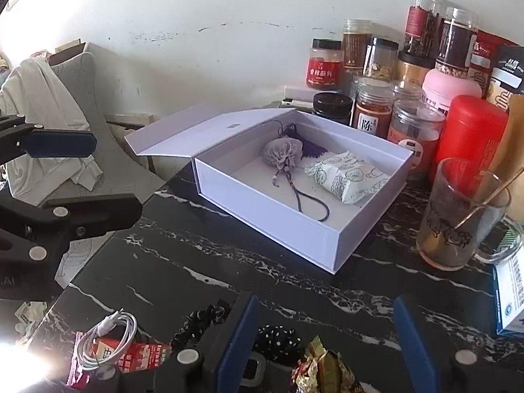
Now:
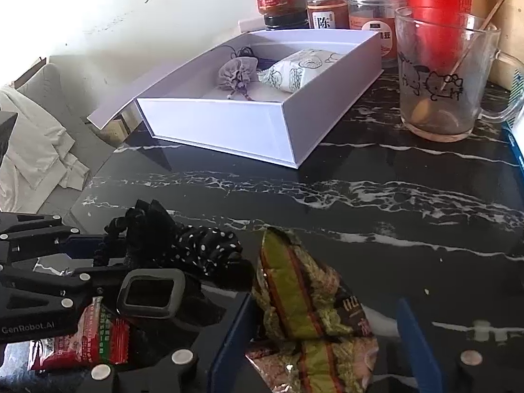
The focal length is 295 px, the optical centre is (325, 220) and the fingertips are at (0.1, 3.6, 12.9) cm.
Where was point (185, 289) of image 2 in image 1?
[265, 368]
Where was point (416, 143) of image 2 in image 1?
[423, 267]
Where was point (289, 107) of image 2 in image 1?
[343, 234]
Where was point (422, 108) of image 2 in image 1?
[434, 241]
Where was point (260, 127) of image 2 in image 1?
[314, 239]
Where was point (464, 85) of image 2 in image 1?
[471, 239]
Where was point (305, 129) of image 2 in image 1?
[346, 245]
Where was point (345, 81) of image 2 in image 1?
[381, 203]
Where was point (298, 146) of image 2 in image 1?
[339, 258]
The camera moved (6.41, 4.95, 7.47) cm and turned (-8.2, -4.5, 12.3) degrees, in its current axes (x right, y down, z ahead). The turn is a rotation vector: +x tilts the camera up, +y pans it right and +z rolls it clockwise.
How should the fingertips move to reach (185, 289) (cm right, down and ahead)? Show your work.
Match in image 1: (265, 368)
Lens distortion: too large to triangulate
Depth ≈ 13.2 cm
Right of the camera ≈ -6.9 cm
Down from the camera ≈ 3.4 cm
From the fingertips = (right, down, depth) − fingertips = (-6.9, 3.4, 13.2) − (0.1, 3.6, 12.9) = (-7.0, -0.2, 0.3) cm
Between the fingers? no
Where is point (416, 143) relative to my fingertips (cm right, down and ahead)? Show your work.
Match in image 1: (423, 267)
Lens distortion: too large to triangulate
Depth ≈ 25.0 cm
Right of the camera ≈ 8.2 cm
Down from the camera ≈ -7.0 cm
From the fingertips = (right, down, depth) − fingertips = (8.2, -7.0, 25.0) − (0.1, 3.6, 12.9) = (8.1, -10.6, 12.1) cm
Between the fingers? no
